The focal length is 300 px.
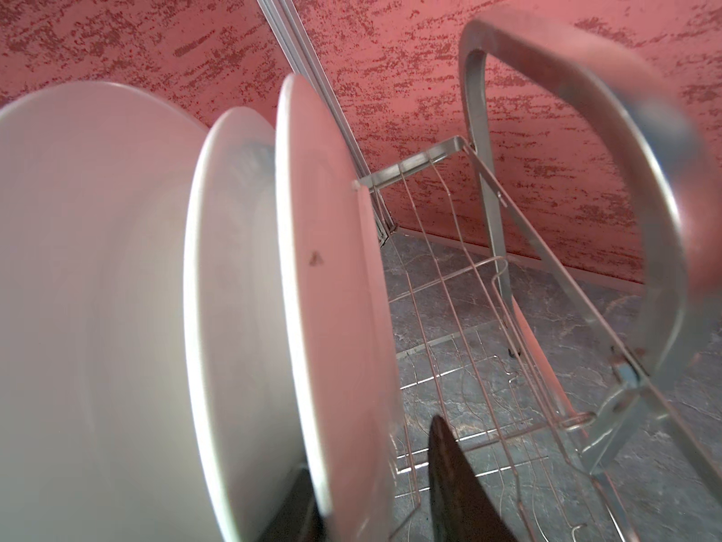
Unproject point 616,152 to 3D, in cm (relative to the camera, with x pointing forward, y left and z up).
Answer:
(7.5, -6.7, 2.9)

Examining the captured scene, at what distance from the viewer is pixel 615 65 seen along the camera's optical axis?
0.07 meters

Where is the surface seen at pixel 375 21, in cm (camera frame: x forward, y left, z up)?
(37.9, -1.9, 29.6)

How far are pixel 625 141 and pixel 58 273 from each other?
0.15 meters

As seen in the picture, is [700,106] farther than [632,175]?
Yes

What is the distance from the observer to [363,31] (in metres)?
0.40

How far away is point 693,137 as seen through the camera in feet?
0.21

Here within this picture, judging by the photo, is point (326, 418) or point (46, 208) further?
point (46, 208)

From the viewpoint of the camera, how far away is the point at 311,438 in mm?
63

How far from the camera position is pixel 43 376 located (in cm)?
7.9

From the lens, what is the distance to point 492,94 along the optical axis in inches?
13.92

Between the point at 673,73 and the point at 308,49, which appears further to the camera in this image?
the point at 308,49

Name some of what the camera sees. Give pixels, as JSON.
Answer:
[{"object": "end plate", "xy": [327, 235]}]

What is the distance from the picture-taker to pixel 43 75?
1.057 ft

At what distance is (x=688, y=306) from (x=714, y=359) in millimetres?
426

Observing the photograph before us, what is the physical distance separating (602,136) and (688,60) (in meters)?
0.29

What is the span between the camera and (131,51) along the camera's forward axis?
14.23 inches

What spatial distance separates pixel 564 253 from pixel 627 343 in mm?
436
